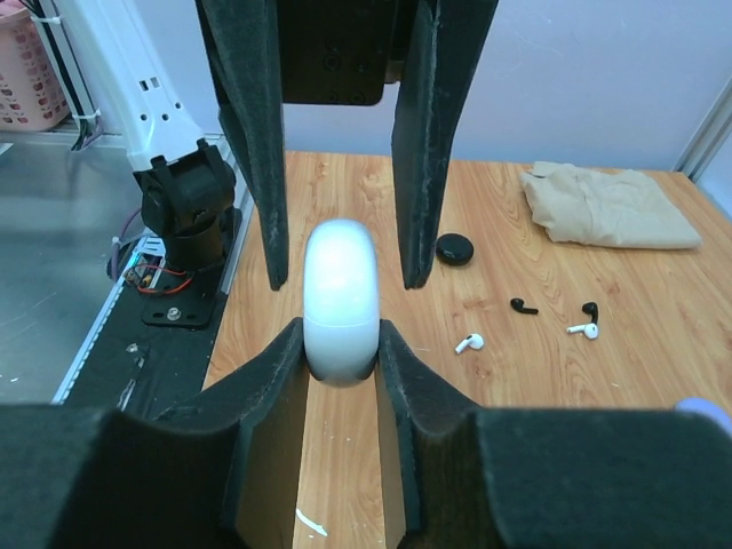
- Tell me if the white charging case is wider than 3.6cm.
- No.
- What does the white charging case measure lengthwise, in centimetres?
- It measures roughly 4.6cm.
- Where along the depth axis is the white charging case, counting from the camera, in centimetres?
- Somewhere near 11.2cm.
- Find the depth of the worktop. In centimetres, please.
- It's about 50.4cm away.
